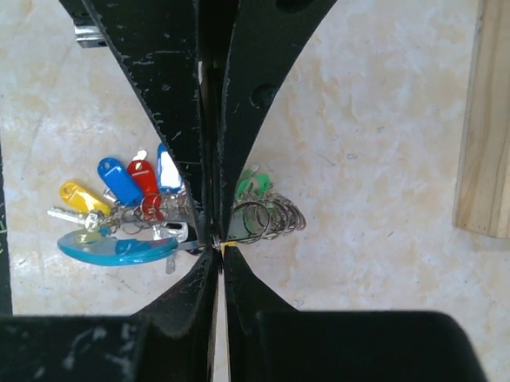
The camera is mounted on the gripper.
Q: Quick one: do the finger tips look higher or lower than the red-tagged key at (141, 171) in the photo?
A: lower
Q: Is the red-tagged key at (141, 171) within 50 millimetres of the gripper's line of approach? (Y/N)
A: N
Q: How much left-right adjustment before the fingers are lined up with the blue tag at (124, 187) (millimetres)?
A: 88 millimetres to the left
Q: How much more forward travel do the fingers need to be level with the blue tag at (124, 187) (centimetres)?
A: 12.0 centimetres
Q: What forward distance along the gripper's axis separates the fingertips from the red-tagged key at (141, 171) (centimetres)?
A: 13.1 centimetres
